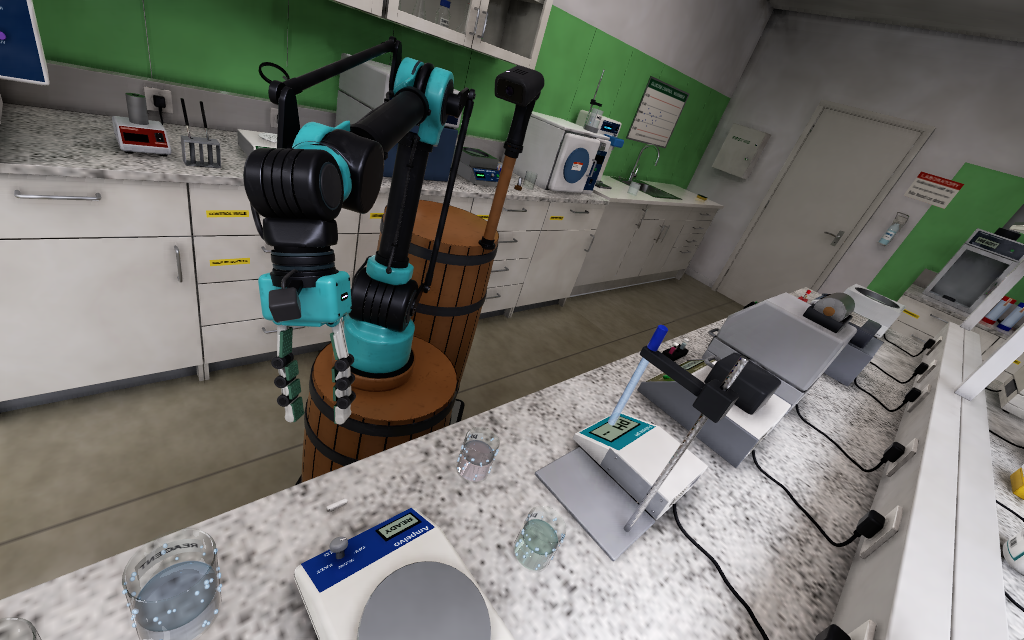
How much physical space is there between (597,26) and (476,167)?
5.099 feet

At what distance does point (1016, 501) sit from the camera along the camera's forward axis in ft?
3.679

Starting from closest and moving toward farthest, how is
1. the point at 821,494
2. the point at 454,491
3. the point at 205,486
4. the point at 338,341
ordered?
the point at 338,341 → the point at 454,491 → the point at 821,494 → the point at 205,486

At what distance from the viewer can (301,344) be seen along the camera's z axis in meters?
2.022

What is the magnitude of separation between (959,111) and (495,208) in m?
4.463

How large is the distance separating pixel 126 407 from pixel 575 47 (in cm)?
316.5

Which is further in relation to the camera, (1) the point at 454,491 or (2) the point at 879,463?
(2) the point at 879,463

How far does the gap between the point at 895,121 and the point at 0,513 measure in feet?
18.986

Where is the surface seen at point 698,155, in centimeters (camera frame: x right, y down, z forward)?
(209.8, -185.1, 480.5)

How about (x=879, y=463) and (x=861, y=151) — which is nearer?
(x=879, y=463)

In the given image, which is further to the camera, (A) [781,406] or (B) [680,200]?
(B) [680,200]

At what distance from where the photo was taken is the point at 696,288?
15.891 ft

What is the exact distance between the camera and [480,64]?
8.298ft

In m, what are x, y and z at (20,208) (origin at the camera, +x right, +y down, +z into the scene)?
(-1.367, -0.310, 1.188)

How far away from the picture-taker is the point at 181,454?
1528 millimetres

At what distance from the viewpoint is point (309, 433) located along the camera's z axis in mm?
1045

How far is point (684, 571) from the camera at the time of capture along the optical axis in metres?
0.662

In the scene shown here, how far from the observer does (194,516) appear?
1369mm

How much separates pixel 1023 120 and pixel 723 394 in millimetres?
4723

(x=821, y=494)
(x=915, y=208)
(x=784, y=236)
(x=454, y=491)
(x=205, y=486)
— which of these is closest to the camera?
(x=454, y=491)

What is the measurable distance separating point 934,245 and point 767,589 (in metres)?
4.472

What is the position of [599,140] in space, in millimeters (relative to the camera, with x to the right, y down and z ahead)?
(562, -1152, 2741)

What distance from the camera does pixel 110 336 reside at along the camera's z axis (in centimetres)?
149.7
